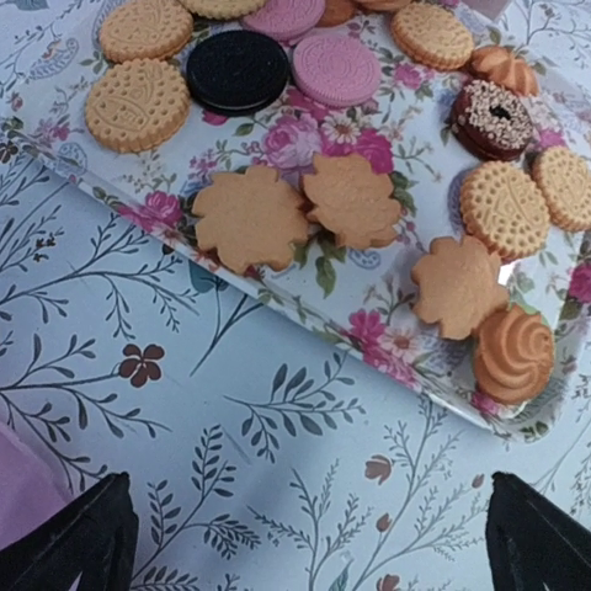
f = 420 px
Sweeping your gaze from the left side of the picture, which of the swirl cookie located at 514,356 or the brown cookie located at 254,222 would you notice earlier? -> The brown cookie.
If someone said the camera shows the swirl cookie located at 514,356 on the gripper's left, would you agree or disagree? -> Disagree.
